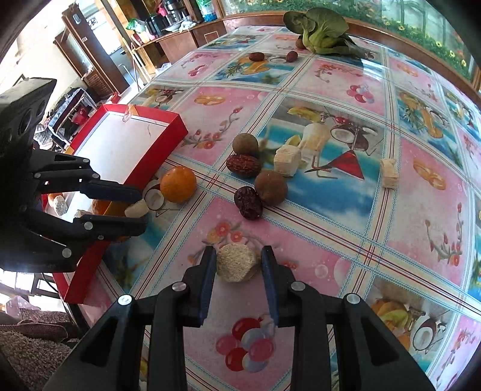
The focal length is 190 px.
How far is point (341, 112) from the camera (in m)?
0.164
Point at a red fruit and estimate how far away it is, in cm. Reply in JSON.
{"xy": [243, 325], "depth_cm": 10.8}
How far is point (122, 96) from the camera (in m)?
2.366
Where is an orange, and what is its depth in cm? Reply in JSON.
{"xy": [179, 182], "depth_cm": 14.2}
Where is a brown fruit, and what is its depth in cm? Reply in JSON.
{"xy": [246, 166], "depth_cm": 14.5}
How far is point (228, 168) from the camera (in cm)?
15.4
